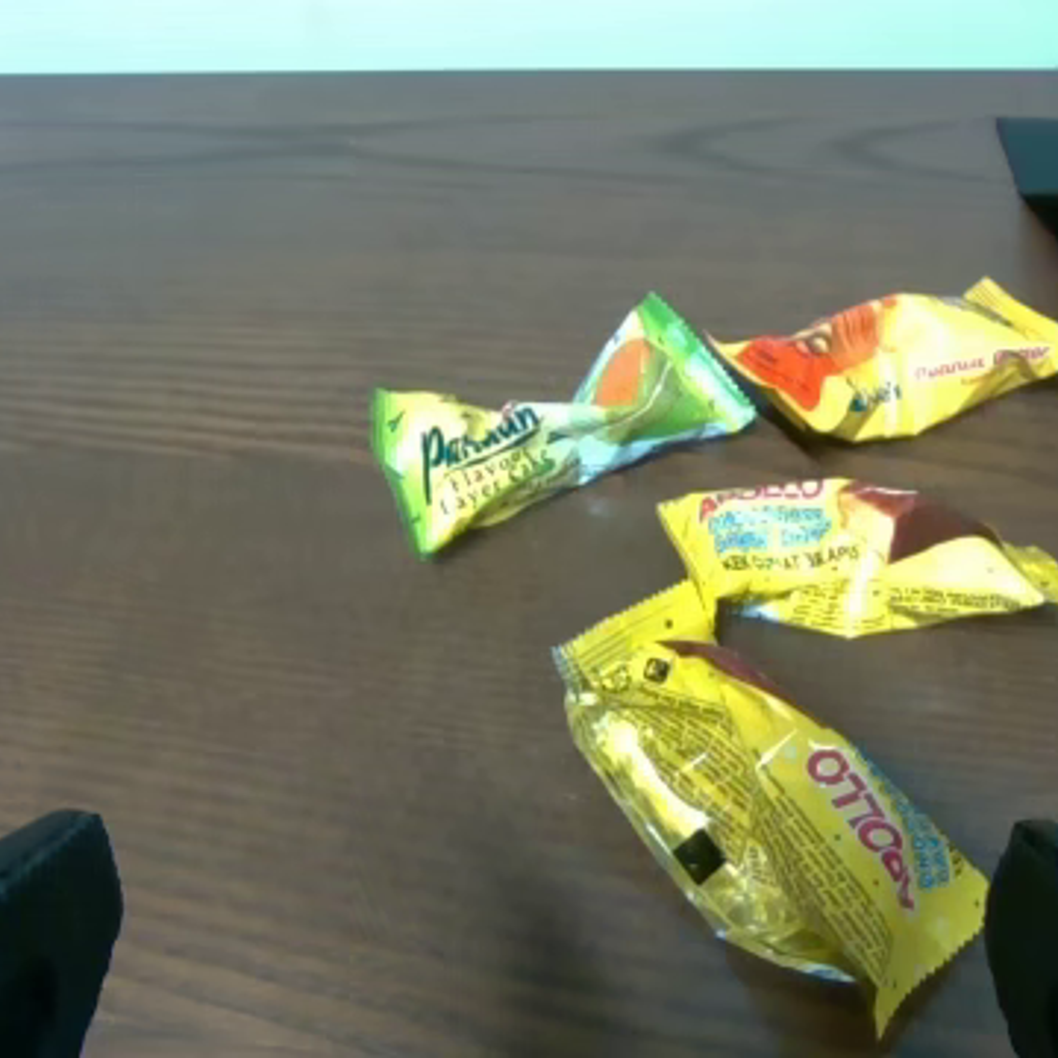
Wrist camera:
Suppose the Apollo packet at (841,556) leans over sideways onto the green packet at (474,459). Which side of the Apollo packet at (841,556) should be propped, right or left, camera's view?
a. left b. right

a

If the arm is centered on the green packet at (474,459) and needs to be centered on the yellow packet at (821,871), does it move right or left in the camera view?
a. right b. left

a

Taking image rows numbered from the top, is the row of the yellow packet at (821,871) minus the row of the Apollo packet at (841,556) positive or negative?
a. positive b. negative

a

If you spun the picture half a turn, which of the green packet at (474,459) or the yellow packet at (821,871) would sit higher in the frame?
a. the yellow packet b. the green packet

a

